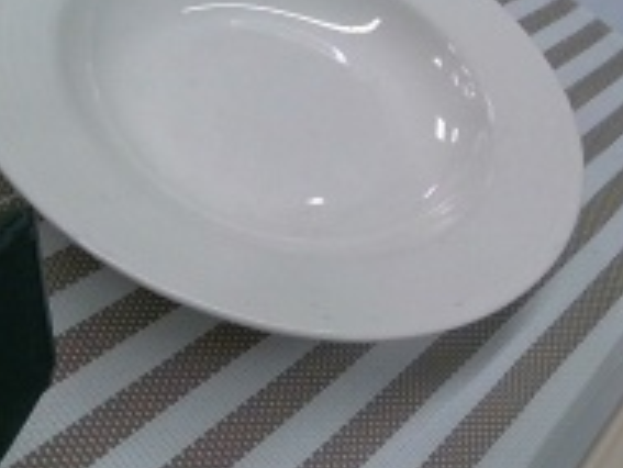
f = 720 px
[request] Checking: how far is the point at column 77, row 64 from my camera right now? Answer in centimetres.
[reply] It's about 22.5 centimetres away.
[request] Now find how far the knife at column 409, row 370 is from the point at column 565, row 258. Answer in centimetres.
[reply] The camera can't see the knife from here.
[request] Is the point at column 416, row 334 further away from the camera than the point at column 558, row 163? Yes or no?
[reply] no
